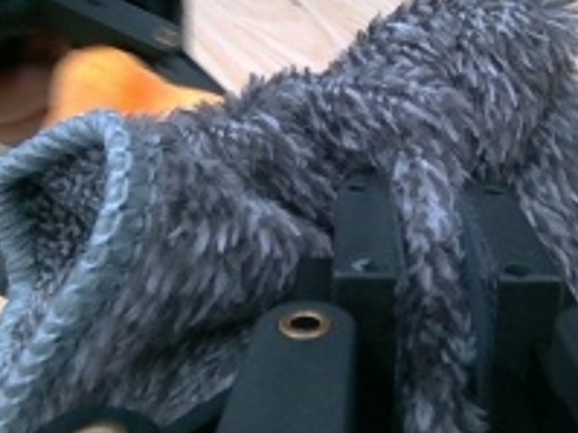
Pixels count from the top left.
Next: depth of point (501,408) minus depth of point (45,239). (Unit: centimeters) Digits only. -2.4
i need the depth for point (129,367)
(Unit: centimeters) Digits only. 8.9
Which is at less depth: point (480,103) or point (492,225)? point (492,225)
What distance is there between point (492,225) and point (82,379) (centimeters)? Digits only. 5.8
